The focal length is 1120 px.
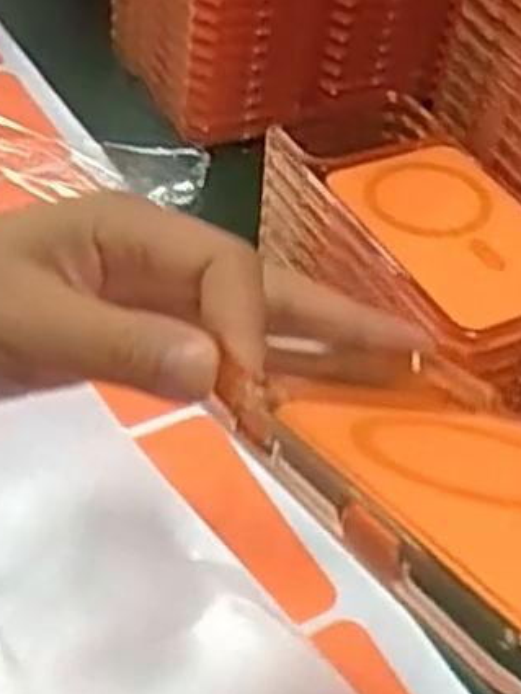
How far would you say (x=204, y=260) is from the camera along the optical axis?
0.293 metres

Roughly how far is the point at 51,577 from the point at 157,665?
5.4 centimetres

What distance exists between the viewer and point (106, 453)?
47.1cm

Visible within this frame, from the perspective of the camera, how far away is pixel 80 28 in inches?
34.38

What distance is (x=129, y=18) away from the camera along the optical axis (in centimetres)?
69.4

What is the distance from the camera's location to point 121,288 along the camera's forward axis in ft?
1.012

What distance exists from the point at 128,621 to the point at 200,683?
0.118ft

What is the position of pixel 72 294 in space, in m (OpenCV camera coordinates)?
(-0.049, -0.014, 0.296)

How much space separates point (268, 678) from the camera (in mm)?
407

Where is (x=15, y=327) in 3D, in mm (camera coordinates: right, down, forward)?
(-62, -5, 291)

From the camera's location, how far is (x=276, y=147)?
0.500 meters

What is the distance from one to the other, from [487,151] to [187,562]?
0.747ft

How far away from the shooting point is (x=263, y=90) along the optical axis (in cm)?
63.9

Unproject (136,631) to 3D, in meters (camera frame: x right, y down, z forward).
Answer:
(-0.044, 0.101, 0.422)

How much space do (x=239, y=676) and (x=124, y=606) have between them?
0.166 ft

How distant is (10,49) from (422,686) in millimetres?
481

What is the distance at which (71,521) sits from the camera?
0.450m
